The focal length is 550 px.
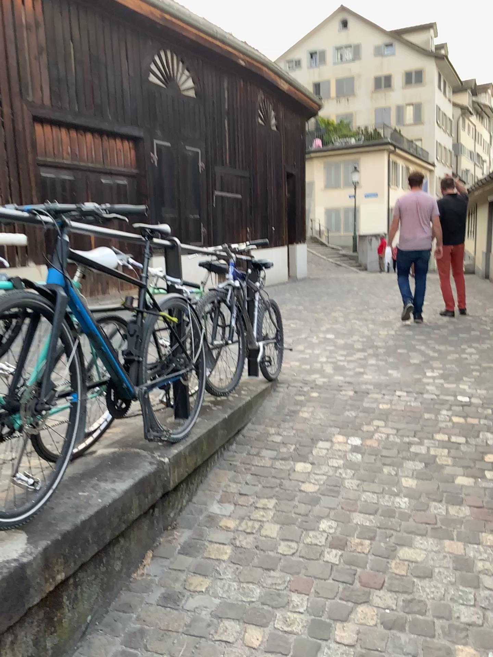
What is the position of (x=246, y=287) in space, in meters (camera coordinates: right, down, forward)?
(-0.01, -0.29, 4.05)

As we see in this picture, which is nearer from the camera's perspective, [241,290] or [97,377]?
[97,377]

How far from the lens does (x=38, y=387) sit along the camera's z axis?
5.57 ft

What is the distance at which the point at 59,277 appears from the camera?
1778 millimetres

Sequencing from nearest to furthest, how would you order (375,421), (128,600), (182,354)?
1. (128,600)
2. (182,354)
3. (375,421)

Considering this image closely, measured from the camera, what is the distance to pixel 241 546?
2334 millimetres

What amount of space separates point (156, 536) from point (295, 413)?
1.56 metres

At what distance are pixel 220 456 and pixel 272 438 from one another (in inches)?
14.9

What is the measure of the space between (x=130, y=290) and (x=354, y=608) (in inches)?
60.0

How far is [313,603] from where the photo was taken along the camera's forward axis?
199cm

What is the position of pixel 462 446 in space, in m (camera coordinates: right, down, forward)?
(1.24, 0.69, 3.16)

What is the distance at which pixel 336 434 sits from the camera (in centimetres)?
341

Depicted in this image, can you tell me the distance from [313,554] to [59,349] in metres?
1.33

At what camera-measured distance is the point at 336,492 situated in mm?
2727

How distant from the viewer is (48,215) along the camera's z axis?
1.77 m

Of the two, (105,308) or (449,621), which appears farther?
(105,308)

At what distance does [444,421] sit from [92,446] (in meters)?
2.24

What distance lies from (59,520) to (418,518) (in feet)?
5.17

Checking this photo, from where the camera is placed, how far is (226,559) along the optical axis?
2.26m

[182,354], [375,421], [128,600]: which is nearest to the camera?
[128,600]

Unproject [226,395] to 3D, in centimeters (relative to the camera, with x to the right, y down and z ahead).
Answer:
(-14, 43, 345)

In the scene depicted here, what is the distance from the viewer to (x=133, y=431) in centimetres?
271
